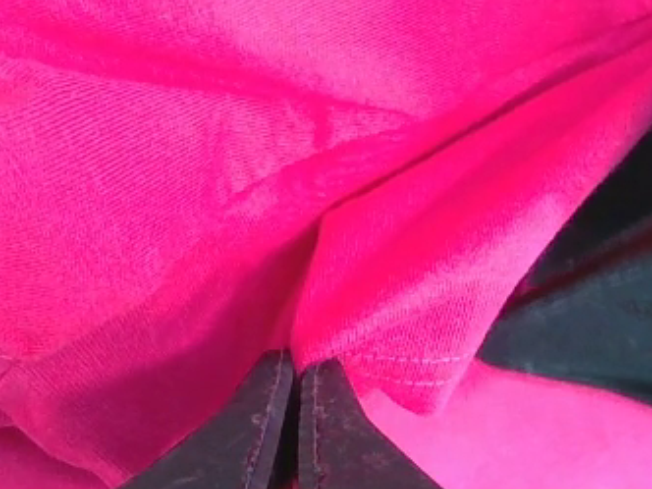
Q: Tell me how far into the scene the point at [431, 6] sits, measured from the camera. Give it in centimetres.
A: 16
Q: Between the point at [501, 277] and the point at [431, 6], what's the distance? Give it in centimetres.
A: 6
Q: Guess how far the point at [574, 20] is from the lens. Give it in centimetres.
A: 19
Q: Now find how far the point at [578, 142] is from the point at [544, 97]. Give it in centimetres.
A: 2
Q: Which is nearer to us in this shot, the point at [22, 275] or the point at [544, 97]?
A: point at [22, 275]
